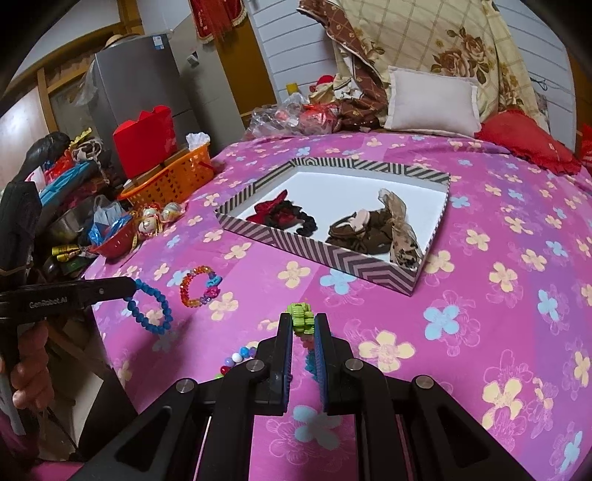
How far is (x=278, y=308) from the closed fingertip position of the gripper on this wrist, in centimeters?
10.5

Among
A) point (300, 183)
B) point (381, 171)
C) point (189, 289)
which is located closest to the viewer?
point (189, 289)

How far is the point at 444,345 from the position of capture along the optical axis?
0.15 meters

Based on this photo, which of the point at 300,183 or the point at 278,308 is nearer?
the point at 278,308

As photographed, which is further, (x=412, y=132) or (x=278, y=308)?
(x=412, y=132)

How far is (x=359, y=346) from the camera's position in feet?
0.58

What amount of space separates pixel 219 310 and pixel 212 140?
1817 millimetres

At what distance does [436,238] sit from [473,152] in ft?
1.32

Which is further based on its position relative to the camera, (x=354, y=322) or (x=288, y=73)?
(x=288, y=73)

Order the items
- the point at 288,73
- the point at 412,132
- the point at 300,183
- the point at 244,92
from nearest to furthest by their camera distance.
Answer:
the point at 300,183 → the point at 412,132 → the point at 288,73 → the point at 244,92

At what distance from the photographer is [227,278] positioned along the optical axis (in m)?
0.29

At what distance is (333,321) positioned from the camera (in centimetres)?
20.4

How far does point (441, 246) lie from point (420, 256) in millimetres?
72

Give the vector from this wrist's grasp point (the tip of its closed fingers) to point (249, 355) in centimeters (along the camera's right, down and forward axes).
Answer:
(-4.5, 4.8, 6.4)

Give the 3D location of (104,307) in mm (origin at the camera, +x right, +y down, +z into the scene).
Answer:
(-379, 88, 322)

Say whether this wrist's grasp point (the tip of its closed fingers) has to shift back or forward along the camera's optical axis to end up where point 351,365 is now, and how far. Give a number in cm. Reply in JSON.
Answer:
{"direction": "back", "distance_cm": 5.8}

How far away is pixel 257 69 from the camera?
998mm

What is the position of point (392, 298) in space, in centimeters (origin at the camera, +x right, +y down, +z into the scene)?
(9.0, 3.3, 20.3)

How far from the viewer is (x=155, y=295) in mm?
194

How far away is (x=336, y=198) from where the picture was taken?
35.9 centimetres

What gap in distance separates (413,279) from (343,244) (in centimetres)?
9.1

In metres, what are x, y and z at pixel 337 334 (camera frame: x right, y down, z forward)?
(0.035, 0.063, 0.192)

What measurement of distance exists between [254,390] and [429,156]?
544 mm

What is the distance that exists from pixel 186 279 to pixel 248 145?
0.74 meters

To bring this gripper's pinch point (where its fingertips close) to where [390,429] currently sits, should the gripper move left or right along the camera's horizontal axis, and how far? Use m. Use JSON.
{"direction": "right", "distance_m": 0.022}

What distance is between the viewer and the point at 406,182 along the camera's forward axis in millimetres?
338

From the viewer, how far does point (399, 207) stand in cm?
24.5
